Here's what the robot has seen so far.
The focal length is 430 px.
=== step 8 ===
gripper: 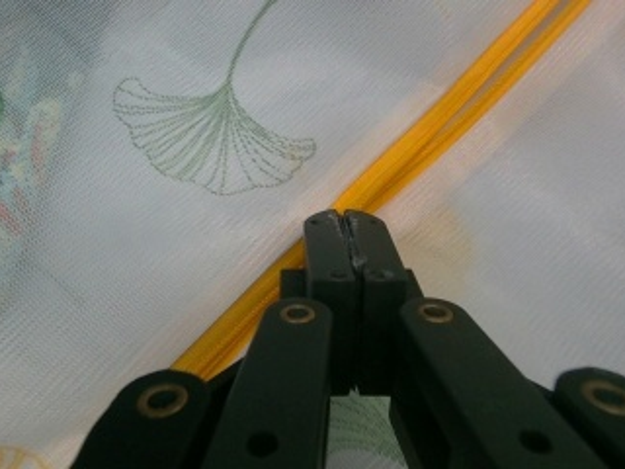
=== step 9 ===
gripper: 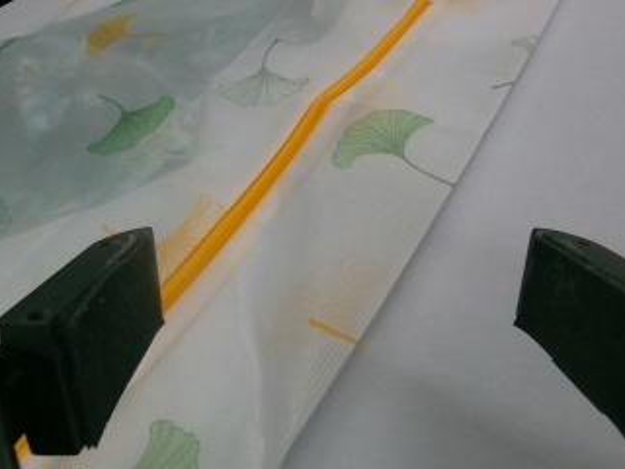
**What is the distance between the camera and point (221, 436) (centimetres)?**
Around 13.2 cm

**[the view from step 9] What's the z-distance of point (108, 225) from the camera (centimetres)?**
Around 20.5 cm

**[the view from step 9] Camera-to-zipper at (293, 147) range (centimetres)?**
Around 21.5 cm

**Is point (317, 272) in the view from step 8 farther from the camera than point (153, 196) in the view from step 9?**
Nope

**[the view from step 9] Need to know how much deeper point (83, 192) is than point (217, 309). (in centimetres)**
Around 5.6 cm

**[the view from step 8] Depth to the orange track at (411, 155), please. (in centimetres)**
Around 12.3 cm

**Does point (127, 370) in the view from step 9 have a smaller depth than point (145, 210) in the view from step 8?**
Yep

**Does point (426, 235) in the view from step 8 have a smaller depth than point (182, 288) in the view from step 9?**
Yep

